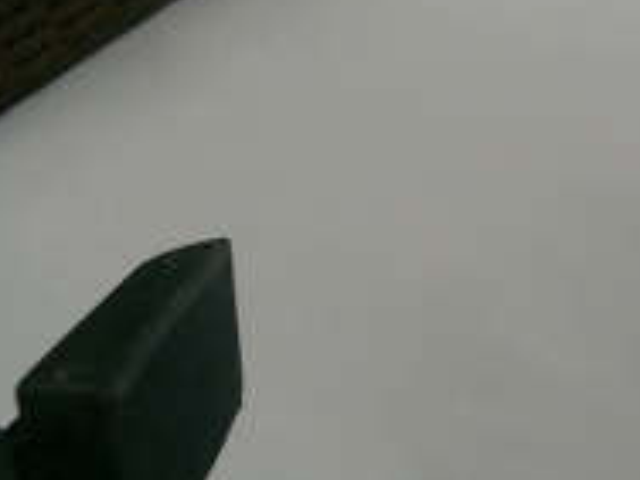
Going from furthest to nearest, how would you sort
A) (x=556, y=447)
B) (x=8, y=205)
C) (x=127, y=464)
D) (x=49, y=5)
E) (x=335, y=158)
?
(x=49, y=5)
(x=8, y=205)
(x=335, y=158)
(x=556, y=447)
(x=127, y=464)

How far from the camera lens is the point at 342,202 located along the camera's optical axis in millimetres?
268

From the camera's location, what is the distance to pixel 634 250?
8.50 inches

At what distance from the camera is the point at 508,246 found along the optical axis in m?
0.23

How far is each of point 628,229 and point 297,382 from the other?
11.3 centimetres

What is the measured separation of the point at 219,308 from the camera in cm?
9.3

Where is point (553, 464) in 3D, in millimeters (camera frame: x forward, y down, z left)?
(184, 58, -60)

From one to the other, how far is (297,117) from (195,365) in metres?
0.23

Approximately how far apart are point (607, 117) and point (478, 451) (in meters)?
0.13

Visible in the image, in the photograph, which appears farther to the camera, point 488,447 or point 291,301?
point 291,301

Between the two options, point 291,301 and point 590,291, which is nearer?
point 590,291

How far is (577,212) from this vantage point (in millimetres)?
232

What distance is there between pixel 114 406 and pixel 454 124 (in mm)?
226

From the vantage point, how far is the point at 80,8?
0.37 metres

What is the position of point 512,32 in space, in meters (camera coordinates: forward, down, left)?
(0.301, -0.087, -0.080)

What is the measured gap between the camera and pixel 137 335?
0.255 ft

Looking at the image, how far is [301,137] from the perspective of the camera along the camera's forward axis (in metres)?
0.30

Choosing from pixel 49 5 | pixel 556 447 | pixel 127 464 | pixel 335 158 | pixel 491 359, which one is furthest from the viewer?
pixel 49 5

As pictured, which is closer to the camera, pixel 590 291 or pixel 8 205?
pixel 590 291

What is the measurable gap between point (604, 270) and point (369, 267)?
0.08m

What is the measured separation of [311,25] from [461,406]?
0.21 m

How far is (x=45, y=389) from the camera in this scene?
0.228ft

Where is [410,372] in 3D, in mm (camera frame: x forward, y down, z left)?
(215, 39, -27)
